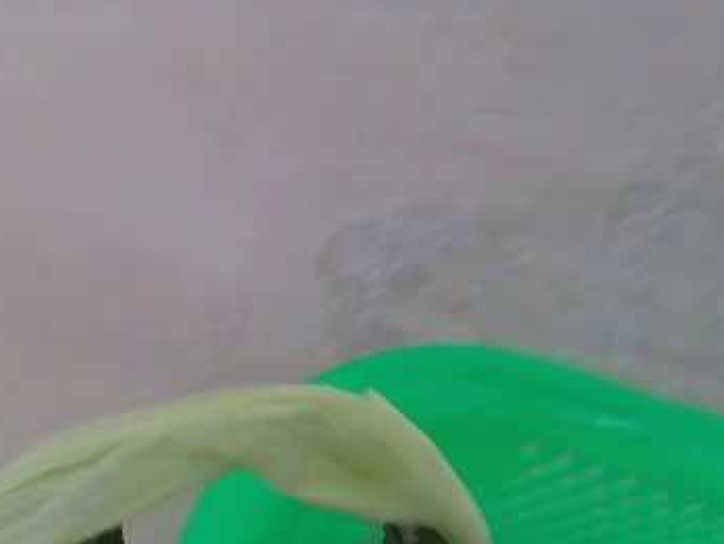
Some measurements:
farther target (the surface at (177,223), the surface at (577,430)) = the surface at (177,223)
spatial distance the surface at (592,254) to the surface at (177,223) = 15 cm
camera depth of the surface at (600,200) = 31 cm
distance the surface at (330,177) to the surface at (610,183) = 10 cm
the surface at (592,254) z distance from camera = 30 cm
